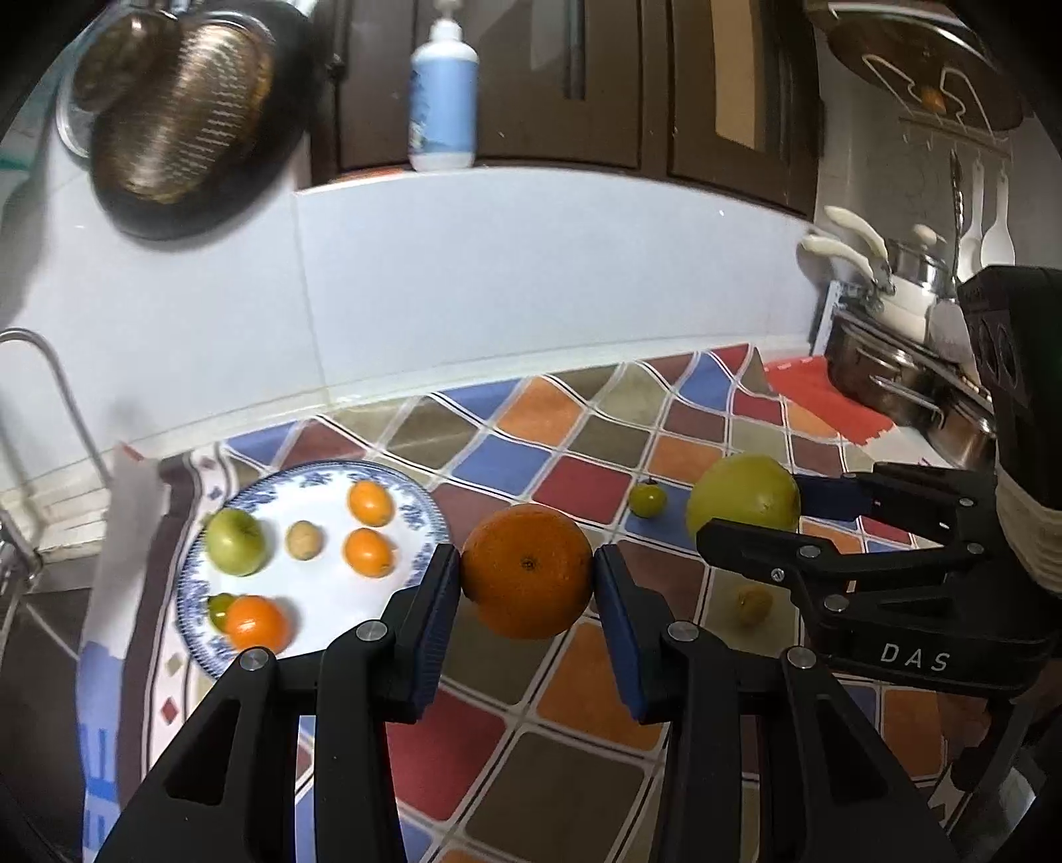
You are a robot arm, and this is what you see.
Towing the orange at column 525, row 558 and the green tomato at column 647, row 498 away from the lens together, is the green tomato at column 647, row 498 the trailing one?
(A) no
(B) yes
A
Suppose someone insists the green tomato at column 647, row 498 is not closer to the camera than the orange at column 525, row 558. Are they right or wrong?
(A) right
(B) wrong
A
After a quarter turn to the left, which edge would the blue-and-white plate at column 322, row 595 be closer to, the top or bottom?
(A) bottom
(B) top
A
